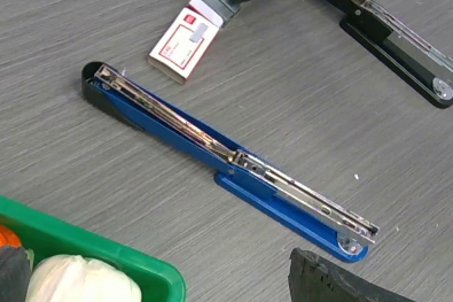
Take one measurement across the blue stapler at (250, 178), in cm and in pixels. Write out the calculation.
Physical size ~ 28.4 cm
Edge pixels: (82, 77), (367, 248)
Size in pixels = sqrt((367 - 82)**2 + (248 - 77)**2) = 332 px
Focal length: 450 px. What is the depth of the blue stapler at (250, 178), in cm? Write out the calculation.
Distance from the camera = focal length * physical size / size in pixels = 450 * 28.4 / 332 = 38.5 cm
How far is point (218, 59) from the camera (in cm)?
42.7
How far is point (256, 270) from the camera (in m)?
0.373
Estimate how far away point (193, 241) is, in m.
0.365
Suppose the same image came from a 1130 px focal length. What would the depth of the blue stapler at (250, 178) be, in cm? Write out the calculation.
Distance from the camera = focal length * physical size / size in pixels = 1130 * 28.4 / 332 = 96.7 cm
